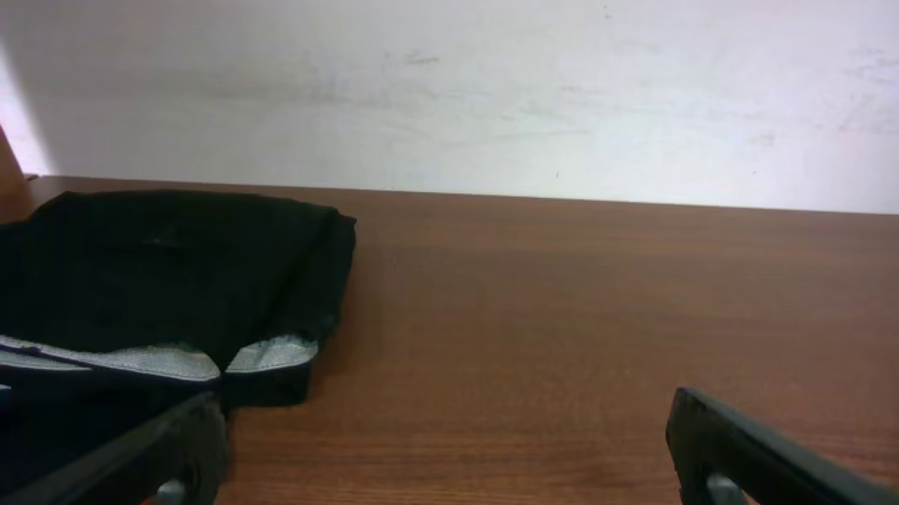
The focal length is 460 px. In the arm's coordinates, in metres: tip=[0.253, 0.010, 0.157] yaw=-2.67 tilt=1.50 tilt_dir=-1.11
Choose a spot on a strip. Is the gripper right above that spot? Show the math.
Strip: pixel (134, 361)
Where the gripper would land: below the picture
Gap right in the picture ≈ -0.178 m
Gap up in the picture ≈ 0.131 m
Picture right, in the arm's axes = (cos(yaw), sin(yaw)) = (cos(-2.67), sin(-2.67)) = (-0.891, -0.454)
Picture up, in the arm's axes = (-sin(yaw), cos(yaw)) = (0.454, -0.891)
Move = gap right × picture right + gap up × picture up = -0.178 × (-0.891, -0.454) + 0.131 × (0.454, -0.891) = (0.218, -0.036) m
Target = tip + move = (0.253, 0.010) + (0.218, -0.036) = (0.471, -0.026) m
Length of the move = √(0.218² + (-0.036)²) = 0.221 m
Lined up (within 0.02 m)? 0.221 ≥ 0.02, so no
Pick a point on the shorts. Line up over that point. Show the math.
Shorts: pixel (155, 274)
Where the gripper would land: below the picture
Gap right in the picture ≈ -0.198 m
Gap up in the picture ≈ 0.197 m
Picture right, in the arm's axes = (cos(yaw), sin(yaw)) = (cos(-2.67), sin(-2.67)) = (-0.891, -0.454)
Picture up, in the arm's axes = (-sin(yaw), cos(yaw)) = (0.454, -0.891)
Move = gap right × picture right + gap up × picture up = -0.198 × (-0.891, -0.454) + 0.197 × (0.454, -0.891) = (0.266, -0.086) m
Target = tip + move = (0.253, 0.010) + (0.266, -0.086) = (0.519, -0.076) m
Length of the move = √(0.266² + (-0.086)²) = 0.280 m
Lined up already (within 0.02 m)? 0.280 ≥ 0.02, so no
